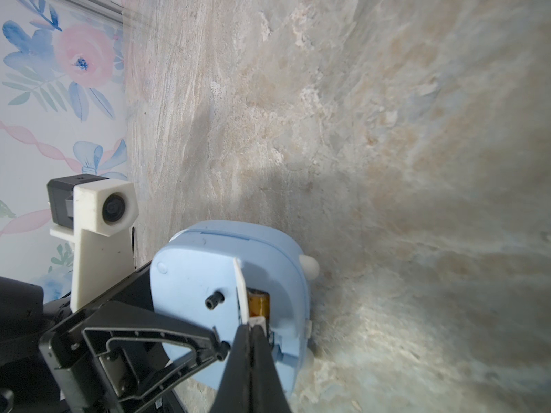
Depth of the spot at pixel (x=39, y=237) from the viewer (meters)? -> 0.463 m or so.
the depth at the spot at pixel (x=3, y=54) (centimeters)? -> About 43.5 cm.
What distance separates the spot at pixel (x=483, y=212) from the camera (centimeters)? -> Its depth is about 9.3 cm.
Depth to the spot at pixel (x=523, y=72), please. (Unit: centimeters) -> 8.5 cm.
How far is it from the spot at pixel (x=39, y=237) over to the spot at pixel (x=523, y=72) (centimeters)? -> Somewhere around 71.8 cm.
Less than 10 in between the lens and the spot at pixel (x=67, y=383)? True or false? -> True
